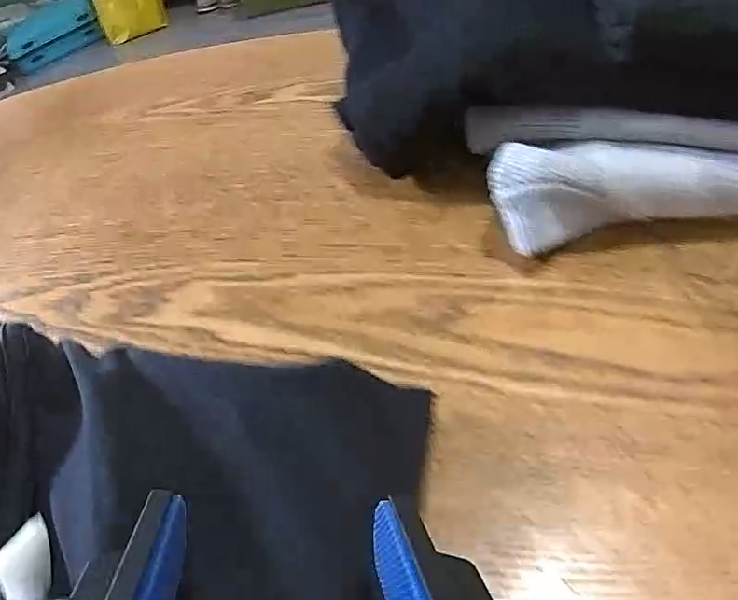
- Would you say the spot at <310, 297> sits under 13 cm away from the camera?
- no
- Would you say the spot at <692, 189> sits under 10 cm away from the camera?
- no
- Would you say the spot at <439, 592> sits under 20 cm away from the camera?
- yes
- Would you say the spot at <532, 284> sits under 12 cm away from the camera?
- no
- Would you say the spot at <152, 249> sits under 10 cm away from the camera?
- no
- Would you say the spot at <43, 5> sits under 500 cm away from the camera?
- yes
